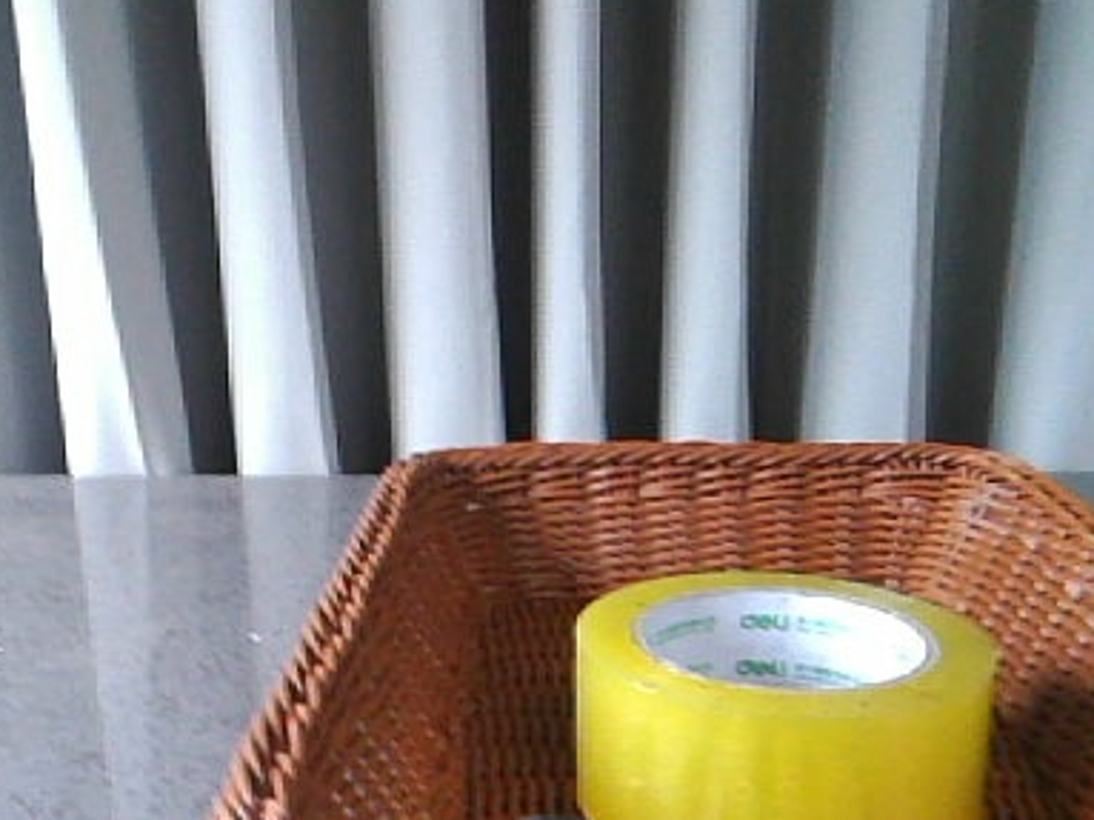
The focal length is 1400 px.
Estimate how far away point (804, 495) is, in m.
0.55
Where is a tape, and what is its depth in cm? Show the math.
Pixel: (781, 727)
Edge pixels: (579, 718), (990, 737)
Size in pixels = √((990 − 579)² + (737 − 718)²) = 411 px
Actual size ≈ 10.3 cm
Distance from the camera = focal length × actual size ÷ size in pixels = 1400 × 10.3 ÷ 411 = 35.1 cm
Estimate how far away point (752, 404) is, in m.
0.78
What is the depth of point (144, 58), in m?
0.71
